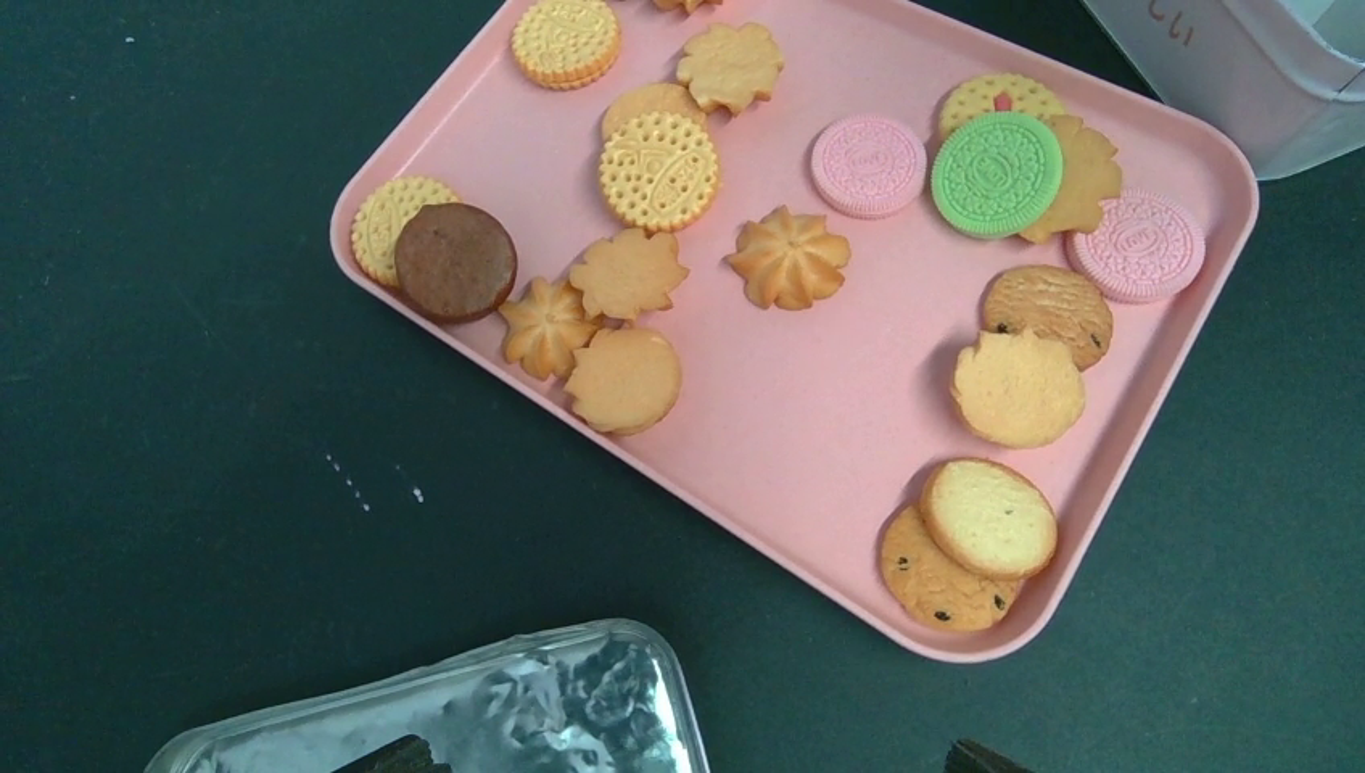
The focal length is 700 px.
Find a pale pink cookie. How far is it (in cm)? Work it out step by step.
Pixel: (1140, 256)
Edges: (1105, 214), (1181, 290)
Size in pixels = √((1181 - 1105)² + (290 - 214)²) = 107 px
True size ≈ 3.7 cm
Distance from the camera = focal length × true size / size in pixels = 700 × 3.7 / 107 = 24.2 cm
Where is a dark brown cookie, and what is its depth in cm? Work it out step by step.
Pixel: (453, 250)
Edges: (395, 262), (517, 262)
Size in pixels = 517 - 395 = 122 px
True size ≈ 4.5 cm
Distance from the camera = focal length × true size / size in pixels = 700 × 4.5 / 122 = 25.8 cm
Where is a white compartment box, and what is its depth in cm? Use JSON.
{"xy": [1253, 63], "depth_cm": 23.4}
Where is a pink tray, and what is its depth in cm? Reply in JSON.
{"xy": [808, 427], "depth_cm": 24.8}
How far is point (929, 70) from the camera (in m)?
0.287
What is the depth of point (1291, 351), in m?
0.239
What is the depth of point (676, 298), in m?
0.269
